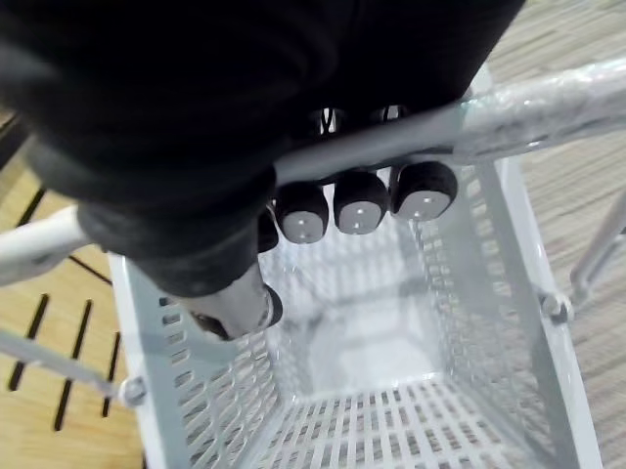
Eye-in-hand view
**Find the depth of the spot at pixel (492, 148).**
Roughly 0.078 meters.

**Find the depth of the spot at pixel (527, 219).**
Roughly 0.148 meters.

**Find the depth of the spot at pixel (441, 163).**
Roughly 0.085 meters.

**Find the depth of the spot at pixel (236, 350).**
Roughly 0.270 meters.

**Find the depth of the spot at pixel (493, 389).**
Roughly 0.224 meters.

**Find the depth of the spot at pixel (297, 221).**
Roughly 0.093 meters.

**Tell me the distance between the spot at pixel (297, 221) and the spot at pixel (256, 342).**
Roughly 0.260 meters.

